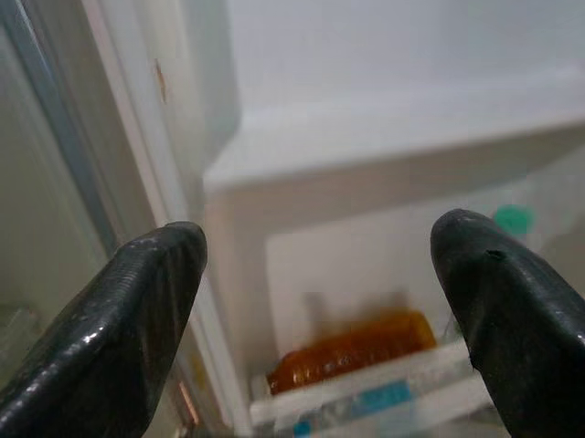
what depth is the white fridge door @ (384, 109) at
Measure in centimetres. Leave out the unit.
26.2
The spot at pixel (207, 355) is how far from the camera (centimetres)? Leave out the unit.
26.6
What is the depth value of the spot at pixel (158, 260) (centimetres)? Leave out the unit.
7.1
